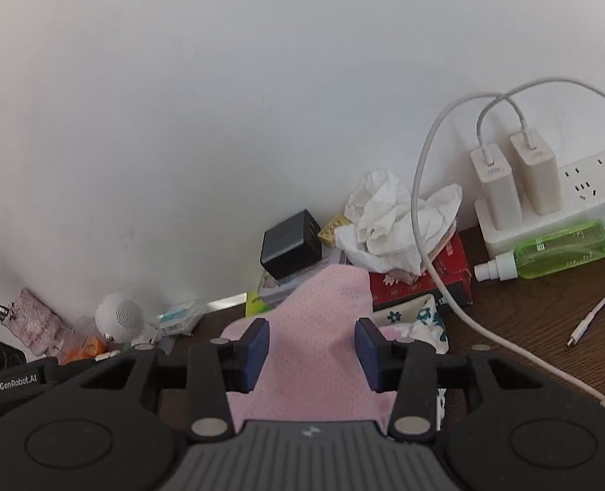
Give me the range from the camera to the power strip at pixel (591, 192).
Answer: Depth: 21.6 centimeters.
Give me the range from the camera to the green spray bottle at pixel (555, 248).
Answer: Depth: 21.7 centimeters.
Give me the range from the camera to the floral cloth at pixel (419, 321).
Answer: Depth: 22.7 centimeters.
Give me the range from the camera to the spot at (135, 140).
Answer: Depth: 34.0 centimeters.
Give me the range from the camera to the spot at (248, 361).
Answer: Depth: 9.2 centimeters.
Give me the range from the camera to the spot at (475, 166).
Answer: Depth: 25.6 centimeters.
